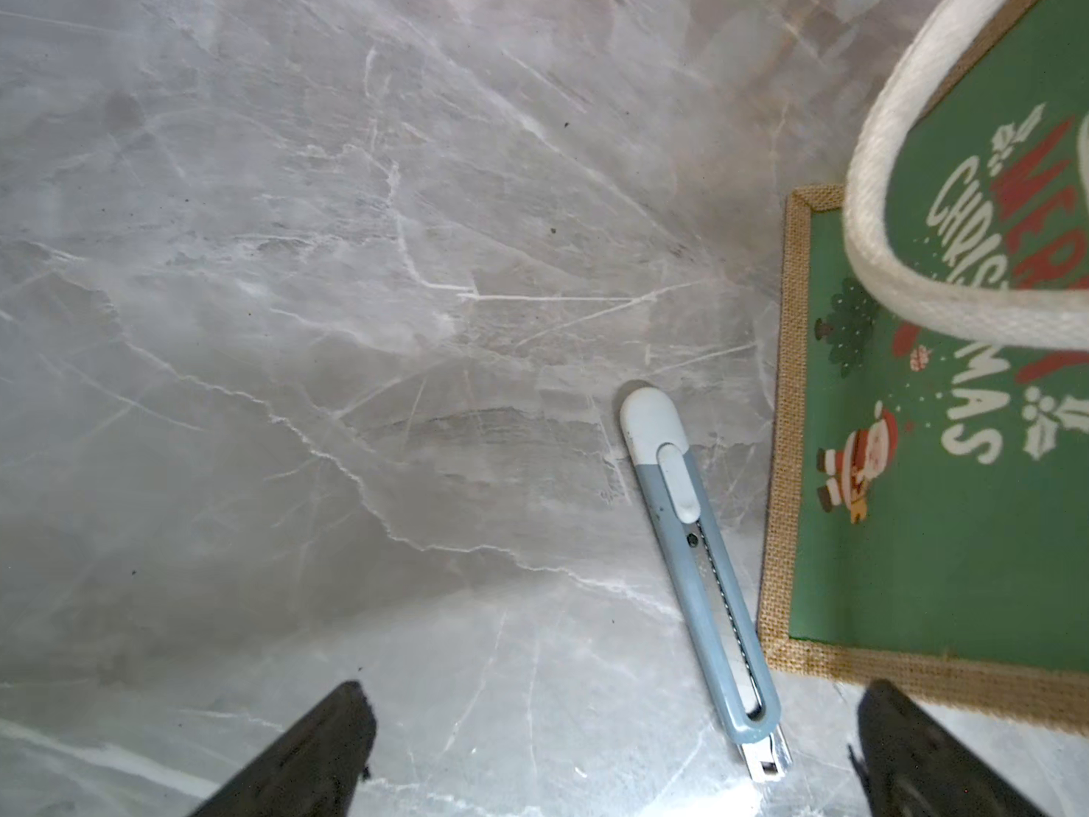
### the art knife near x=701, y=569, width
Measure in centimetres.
2.9 cm

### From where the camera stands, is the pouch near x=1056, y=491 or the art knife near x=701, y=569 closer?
The pouch

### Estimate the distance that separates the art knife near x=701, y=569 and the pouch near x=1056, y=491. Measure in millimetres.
125 mm

